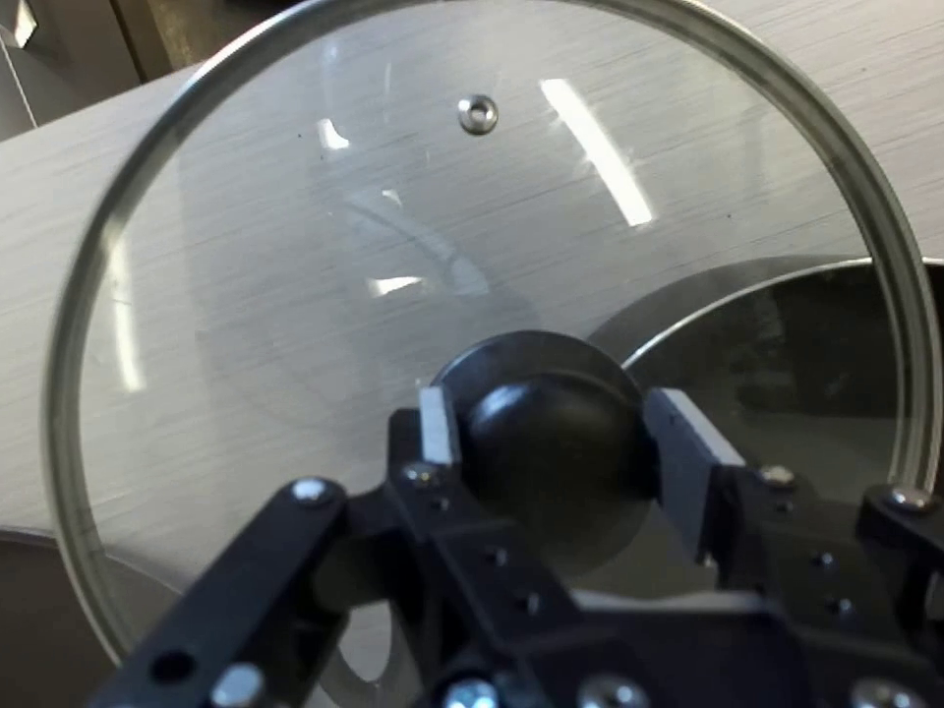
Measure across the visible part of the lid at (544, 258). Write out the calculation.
True size ≈ 23.9 cm
Edges: (50, 363), (887, 186)
Size in pixels = √((887 − 50)² + (363 − 186)²) = 856 px
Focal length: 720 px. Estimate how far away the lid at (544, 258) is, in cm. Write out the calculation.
Distance from the camera = focal length × true size / size in pixels = 720 × 23.9 / 856 = 20.1 cm
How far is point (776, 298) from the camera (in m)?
0.213
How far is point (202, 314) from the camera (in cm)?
20.7
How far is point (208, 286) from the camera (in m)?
0.206
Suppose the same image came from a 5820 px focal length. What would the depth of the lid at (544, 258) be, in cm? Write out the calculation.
Distance from the camera = focal length × true size / size in pixels = 5820 × 23.9 / 856 = 162.5 cm
